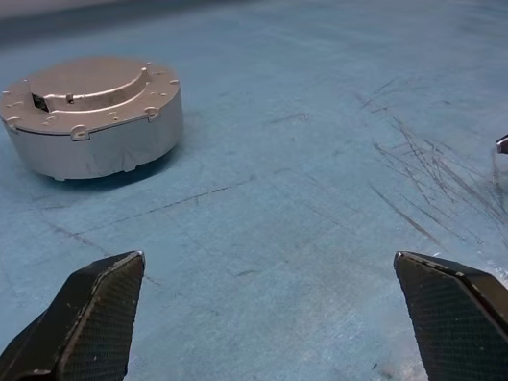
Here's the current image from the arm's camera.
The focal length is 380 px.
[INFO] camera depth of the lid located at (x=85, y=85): 19.6 centimeters
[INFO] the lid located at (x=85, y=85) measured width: 8.9 centimeters
